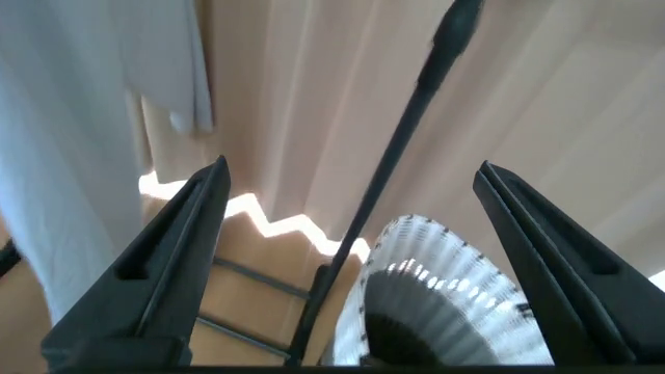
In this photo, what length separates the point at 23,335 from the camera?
27.38 inches

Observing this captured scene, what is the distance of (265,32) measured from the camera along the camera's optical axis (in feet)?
2.195

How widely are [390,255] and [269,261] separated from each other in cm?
36.7

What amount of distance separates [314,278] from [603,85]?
0.758 metres

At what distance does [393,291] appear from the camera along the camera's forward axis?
28.90 inches

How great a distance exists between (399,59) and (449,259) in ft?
1.288

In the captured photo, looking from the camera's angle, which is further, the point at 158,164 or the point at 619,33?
the point at 158,164

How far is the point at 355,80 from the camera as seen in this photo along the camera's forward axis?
709mm

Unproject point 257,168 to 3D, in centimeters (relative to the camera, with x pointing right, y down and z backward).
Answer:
(-20.6, -5.9, -94.7)

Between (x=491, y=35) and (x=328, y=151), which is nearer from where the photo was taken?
(x=491, y=35)

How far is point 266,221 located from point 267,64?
454 mm

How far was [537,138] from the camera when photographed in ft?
2.442

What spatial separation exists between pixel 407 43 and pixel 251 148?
46.8cm

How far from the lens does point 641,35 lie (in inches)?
22.39

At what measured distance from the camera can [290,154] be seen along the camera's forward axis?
887mm

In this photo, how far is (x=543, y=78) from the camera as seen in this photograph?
64.6 centimetres

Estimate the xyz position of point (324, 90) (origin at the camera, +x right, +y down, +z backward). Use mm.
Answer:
(-15, -216, -740)

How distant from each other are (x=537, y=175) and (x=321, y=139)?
51.6 centimetres

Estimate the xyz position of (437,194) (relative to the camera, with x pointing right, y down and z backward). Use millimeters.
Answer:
(282, 12, -904)

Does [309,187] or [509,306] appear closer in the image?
[509,306]

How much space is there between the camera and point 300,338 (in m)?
0.789
